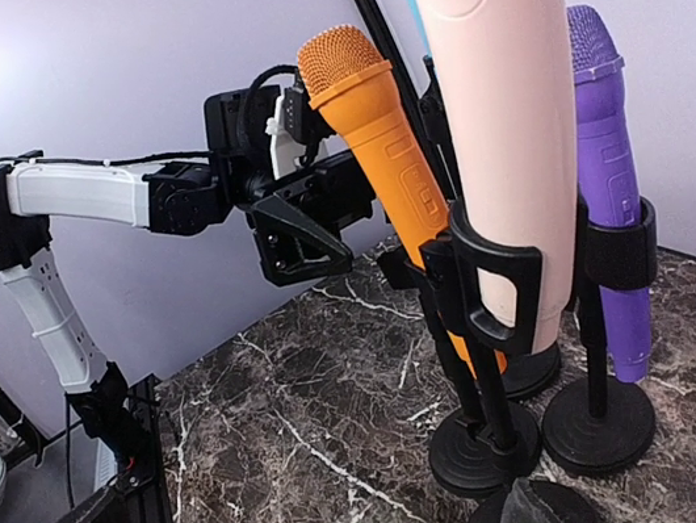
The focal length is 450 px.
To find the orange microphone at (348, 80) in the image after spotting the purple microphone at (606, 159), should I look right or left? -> left
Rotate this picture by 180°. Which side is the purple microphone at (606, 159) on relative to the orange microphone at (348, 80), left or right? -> left
